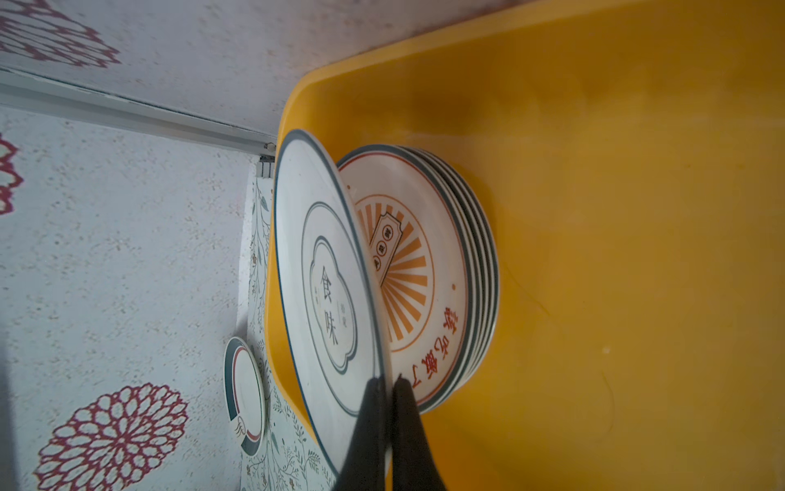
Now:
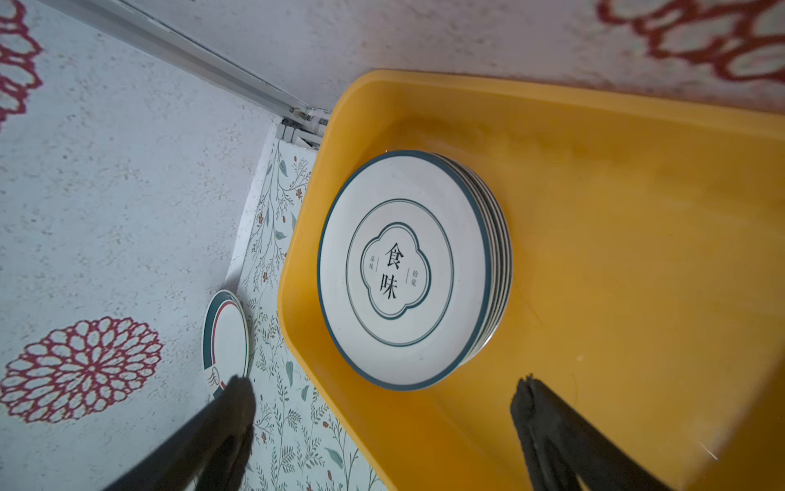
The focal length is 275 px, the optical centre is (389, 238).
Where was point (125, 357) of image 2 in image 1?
[152, 423]
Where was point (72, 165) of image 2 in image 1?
[65, 248]
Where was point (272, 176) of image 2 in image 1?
[257, 214]
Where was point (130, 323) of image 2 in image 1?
[150, 388]
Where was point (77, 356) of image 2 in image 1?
[105, 431]
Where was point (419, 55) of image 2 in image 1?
[321, 44]
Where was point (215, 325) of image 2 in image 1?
[234, 373]
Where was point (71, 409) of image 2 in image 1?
[109, 484]
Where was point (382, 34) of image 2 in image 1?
[275, 34]
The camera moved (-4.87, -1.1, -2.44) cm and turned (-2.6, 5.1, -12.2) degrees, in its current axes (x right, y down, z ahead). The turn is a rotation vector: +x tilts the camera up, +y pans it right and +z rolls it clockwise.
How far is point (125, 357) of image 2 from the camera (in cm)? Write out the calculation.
Same point in image 1: (152, 423)
Lens distortion: small, but non-square pixels can throw off triangulation
Depth ≈ 45.7 cm
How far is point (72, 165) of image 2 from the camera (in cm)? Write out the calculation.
Same point in image 1: (65, 248)
Lens distortion: small
Without the rotation = (65, 248) rotated by (2.6, -5.1, 12.2) degrees = (5, 156)
Shift in x = 5 − 72 = -67 px
Pixels from centre = 5 − 389 = -384 px
Depth = (focal length × move right − pixels from centre × move ahead) ÷ shift = (275 × (-4.87) − (-384) × (-2.44)) ÷ (-67) = (-1339.25 − 936.96) ÷ (-67) = -2276.21 ÷ (-67) = 34.0 cm
